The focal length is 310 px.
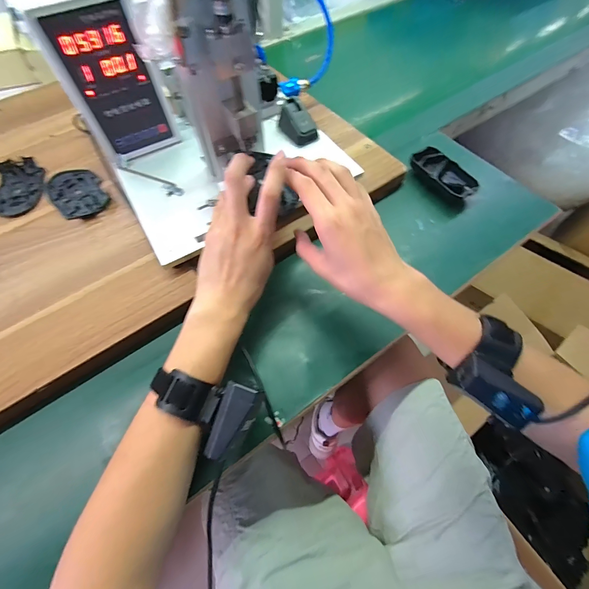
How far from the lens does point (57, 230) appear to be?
427mm

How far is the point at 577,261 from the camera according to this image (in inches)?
40.78

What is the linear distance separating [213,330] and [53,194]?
372mm

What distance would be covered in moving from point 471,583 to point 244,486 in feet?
0.983

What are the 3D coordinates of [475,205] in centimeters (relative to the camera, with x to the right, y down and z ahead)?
(27.6, -13.6, 47.2)

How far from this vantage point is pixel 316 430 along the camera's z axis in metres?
0.924

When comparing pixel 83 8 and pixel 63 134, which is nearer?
pixel 83 8

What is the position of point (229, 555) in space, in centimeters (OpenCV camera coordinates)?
(-8.4, 33.6, 39.7)

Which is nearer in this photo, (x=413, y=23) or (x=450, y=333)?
(x=450, y=333)

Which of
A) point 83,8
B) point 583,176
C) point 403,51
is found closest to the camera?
point 83,8

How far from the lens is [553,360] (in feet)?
2.394

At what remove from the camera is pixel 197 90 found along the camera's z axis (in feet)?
1.045

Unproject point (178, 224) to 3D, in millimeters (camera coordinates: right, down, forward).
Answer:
(-150, -90, 399)

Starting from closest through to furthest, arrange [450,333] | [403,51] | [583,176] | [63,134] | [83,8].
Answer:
[450,333]
[83,8]
[63,134]
[583,176]
[403,51]

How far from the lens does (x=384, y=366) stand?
54.0 cm

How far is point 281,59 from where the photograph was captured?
0.809 meters

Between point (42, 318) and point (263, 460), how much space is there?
1.155 ft

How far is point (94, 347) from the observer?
346 mm

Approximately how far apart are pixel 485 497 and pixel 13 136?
0.923 meters

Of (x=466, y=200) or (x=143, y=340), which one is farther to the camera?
(x=466, y=200)

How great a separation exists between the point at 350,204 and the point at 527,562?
74.6 cm

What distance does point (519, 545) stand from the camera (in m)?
0.582

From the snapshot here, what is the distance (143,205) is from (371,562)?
0.560 m
